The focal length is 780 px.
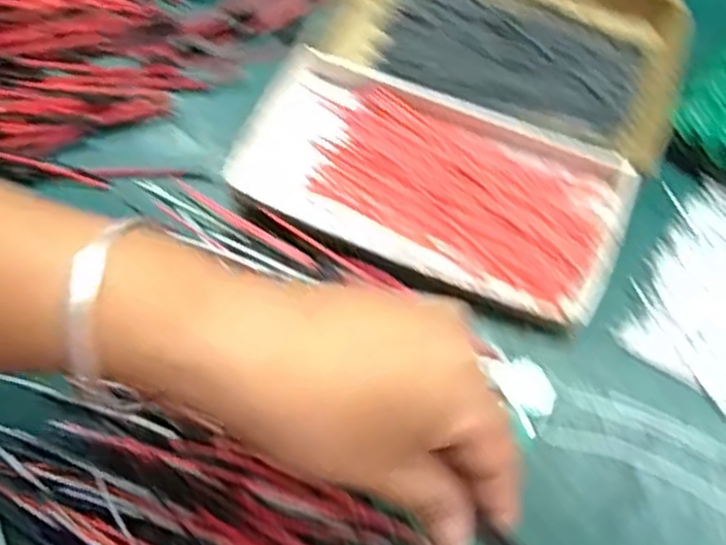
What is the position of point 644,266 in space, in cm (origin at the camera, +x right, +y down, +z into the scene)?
(14.3, -0.3, 38.0)

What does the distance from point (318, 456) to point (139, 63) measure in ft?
0.971

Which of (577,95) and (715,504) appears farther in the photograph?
(577,95)

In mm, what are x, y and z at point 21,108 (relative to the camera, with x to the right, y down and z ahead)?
(-179, -88, 433)

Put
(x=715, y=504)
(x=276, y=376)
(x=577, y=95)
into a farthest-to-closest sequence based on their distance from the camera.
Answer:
(x=577, y=95)
(x=715, y=504)
(x=276, y=376)

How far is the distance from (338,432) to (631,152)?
0.800 feet

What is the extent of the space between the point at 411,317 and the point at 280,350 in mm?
44

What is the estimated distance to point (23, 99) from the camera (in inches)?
17.13

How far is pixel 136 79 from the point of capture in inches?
17.41

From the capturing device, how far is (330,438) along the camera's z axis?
232mm

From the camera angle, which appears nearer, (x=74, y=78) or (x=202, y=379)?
(x=202, y=379)

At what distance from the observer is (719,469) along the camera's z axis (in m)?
0.346

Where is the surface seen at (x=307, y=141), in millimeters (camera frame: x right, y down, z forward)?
(-28, -70, 416)

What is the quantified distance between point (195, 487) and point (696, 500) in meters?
0.223

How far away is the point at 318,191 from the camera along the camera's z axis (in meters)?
0.406

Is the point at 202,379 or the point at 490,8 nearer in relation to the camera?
the point at 202,379

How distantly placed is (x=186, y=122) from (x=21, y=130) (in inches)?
3.30

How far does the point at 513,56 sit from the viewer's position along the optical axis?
1.412 feet

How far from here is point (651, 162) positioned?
1.271 ft

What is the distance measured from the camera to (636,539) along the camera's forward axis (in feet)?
1.112

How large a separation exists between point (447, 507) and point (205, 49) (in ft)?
0.993

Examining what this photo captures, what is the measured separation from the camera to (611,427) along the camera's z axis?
0.357 metres

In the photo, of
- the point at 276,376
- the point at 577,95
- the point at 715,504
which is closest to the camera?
the point at 276,376
